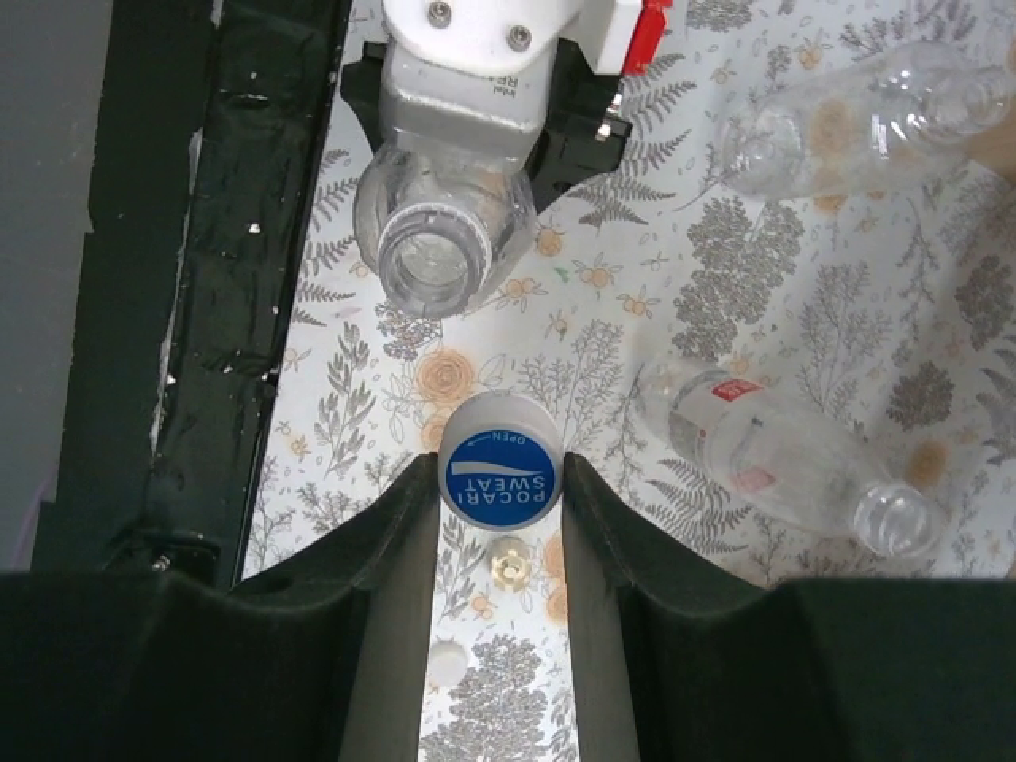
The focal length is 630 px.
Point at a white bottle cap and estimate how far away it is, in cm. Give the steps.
Pixel: (502, 448)
Endpoints: (500, 392), (500, 531)
Size in pixels = 531 - 392 = 139 px
True size ≈ 3.2 cm
Distance = focal length * true size / size in pixels = 630 * 3.2 / 139 = 14.5 cm
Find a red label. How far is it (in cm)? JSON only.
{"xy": [735, 388], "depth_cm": 36.6}
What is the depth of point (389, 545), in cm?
9.0
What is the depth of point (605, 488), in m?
0.117
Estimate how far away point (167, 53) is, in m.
0.360
